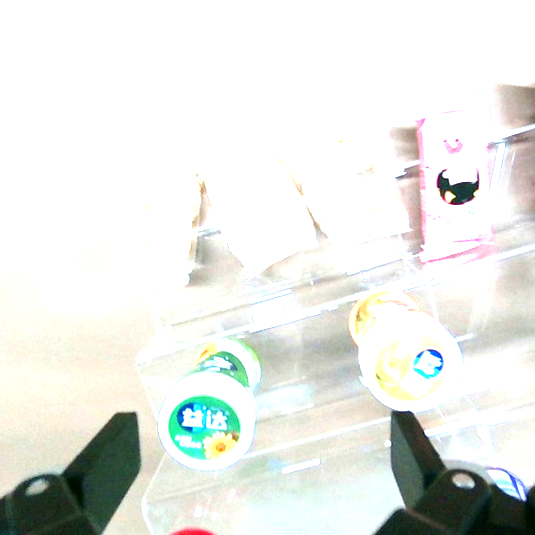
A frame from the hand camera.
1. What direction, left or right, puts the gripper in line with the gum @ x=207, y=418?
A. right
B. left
B. left
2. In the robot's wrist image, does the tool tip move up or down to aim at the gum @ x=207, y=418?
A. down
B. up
A. down
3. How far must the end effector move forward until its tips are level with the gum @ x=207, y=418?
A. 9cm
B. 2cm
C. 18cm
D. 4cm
A. 9cm
